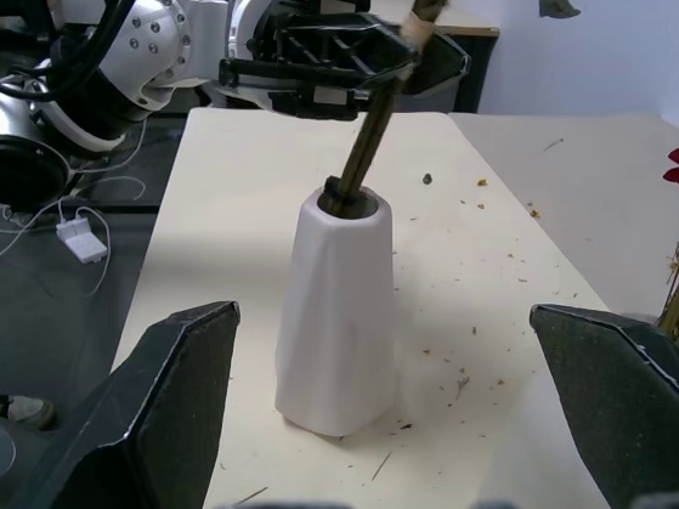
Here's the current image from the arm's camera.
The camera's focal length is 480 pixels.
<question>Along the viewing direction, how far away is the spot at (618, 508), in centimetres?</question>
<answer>7.3 centimetres</answer>
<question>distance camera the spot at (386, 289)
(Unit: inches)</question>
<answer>9.8 inches</answer>
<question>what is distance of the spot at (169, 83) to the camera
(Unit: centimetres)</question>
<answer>29.6 centimetres</answer>
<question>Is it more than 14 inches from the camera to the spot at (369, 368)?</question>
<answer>no</answer>
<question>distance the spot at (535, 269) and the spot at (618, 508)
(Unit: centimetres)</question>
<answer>41.6 centimetres</answer>
